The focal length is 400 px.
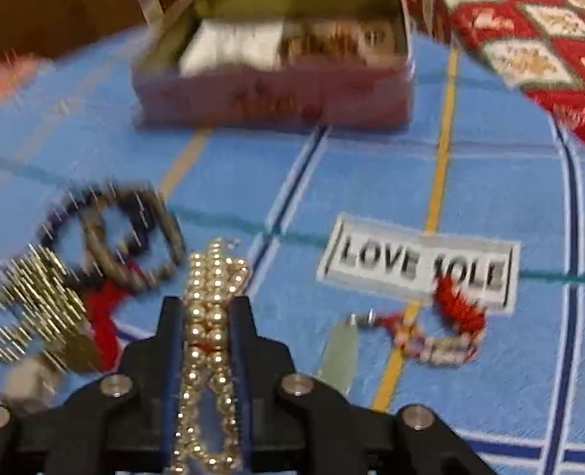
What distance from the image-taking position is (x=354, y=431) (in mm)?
68

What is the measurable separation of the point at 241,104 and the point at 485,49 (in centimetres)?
27.1

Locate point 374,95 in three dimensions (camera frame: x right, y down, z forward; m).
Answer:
(0.051, -0.082, 0.223)

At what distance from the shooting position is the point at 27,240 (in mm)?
218

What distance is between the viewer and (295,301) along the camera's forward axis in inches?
7.11

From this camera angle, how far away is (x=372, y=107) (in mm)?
231

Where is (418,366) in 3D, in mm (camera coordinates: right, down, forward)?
(54, 53, 154)

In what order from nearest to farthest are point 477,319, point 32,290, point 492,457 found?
point 492,457 → point 477,319 → point 32,290

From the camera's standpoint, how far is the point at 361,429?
0.073 m

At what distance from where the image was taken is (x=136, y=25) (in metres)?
1.169

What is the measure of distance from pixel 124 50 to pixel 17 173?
18.5 cm

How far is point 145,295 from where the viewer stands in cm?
18.9

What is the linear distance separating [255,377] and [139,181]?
194 millimetres

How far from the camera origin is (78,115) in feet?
0.973

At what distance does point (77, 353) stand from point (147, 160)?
14.2cm

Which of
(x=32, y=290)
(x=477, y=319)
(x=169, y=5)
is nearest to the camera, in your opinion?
(x=477, y=319)

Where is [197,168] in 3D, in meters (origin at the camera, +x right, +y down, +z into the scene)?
(-0.059, -0.043, 0.241)

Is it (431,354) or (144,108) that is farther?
(144,108)

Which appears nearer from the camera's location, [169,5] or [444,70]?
[444,70]

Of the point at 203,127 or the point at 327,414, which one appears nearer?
the point at 327,414

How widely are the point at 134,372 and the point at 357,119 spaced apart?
0.205 meters

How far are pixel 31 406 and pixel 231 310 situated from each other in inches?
4.80

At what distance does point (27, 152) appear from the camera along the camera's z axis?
0.899 feet
